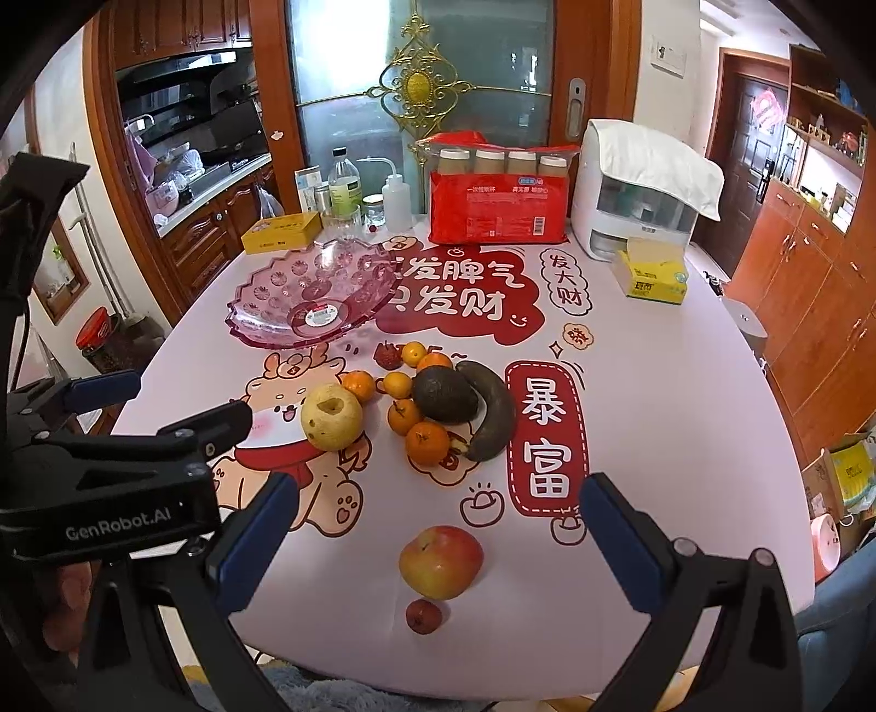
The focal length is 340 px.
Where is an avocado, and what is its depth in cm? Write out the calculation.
Location: (444, 396)
Endpoints: (411, 388), (479, 400)
Apparent size = √((479 − 411)² + (400 − 388)²) = 69 px
True size ≈ 7.5 cm
Distance = focal length × true size / apparent size = 340 × 7.5 / 69 = 37.0 cm
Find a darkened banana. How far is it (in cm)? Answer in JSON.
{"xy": [493, 417], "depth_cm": 35.0}
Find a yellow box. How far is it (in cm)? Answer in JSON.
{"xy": [281, 233], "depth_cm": 64.5}
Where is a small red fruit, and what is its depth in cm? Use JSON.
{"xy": [423, 615], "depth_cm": 22.7}
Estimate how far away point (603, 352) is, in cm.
44.5
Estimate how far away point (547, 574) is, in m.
0.265
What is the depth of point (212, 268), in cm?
133.5
